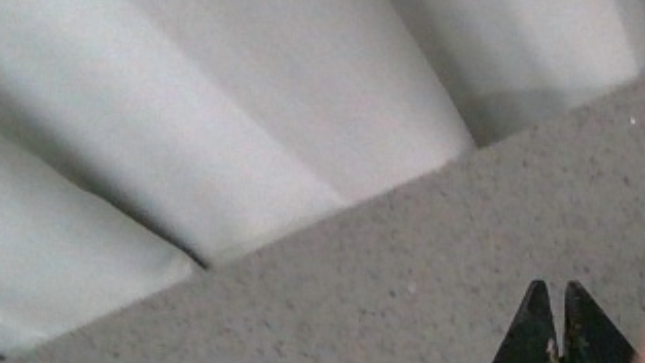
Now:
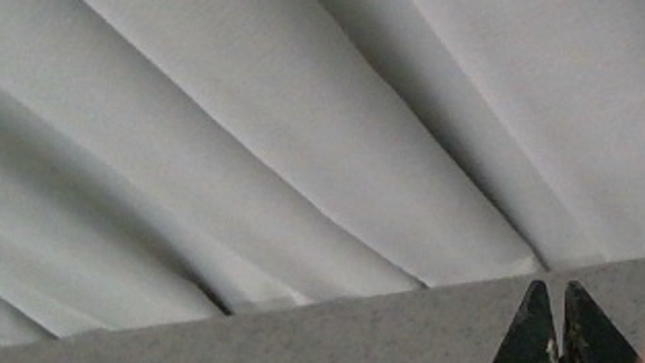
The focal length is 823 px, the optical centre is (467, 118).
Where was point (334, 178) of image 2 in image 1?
out of view
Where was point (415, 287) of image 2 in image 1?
out of view
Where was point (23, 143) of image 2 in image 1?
out of view
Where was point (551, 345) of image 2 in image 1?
on the gripper
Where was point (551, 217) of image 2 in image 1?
out of view
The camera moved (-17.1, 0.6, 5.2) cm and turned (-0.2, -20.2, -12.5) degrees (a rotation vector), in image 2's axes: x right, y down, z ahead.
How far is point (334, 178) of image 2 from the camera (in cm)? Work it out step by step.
Same point in image 1: out of view, so can't triangulate
Estimated depth ≈ 41.5 cm
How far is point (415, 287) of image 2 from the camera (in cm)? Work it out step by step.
Same point in image 1: out of view, so can't triangulate
Estimated depth ≈ 53.3 cm
